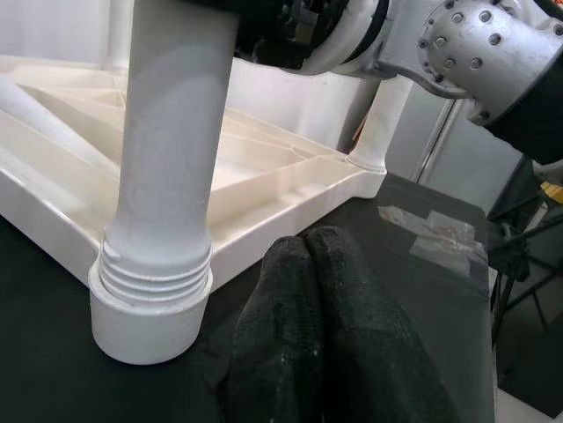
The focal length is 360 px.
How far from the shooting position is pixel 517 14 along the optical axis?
17.0cm

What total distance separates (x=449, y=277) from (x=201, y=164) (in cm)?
28.6

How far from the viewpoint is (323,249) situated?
0.080 meters

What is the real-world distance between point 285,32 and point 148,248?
103 mm

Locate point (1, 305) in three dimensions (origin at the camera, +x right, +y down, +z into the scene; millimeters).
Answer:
(-139, 45, 175)

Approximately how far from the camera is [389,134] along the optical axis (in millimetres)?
432

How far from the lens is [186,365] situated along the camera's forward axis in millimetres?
174

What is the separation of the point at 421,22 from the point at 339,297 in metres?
0.170

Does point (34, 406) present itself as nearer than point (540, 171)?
Yes

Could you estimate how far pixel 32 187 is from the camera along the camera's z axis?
0.678ft

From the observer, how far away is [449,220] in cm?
48.9

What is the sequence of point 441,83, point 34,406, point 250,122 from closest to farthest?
point 34,406
point 441,83
point 250,122

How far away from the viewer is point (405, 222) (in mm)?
439

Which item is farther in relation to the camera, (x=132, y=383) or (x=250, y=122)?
(x=250, y=122)

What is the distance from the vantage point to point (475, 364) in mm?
240

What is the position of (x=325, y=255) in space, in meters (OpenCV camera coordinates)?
(0.009, 0.009, 0.078)

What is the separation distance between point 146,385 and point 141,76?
0.426 ft

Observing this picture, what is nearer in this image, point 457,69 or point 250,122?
point 457,69

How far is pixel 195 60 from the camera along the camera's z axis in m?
0.125

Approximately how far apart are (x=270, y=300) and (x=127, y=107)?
0.106 metres

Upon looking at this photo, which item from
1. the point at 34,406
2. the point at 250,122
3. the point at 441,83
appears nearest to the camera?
the point at 34,406

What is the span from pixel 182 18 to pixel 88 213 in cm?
15.4

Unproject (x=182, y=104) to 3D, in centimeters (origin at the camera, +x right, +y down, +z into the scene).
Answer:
(-3.7, -3.9, 13.0)
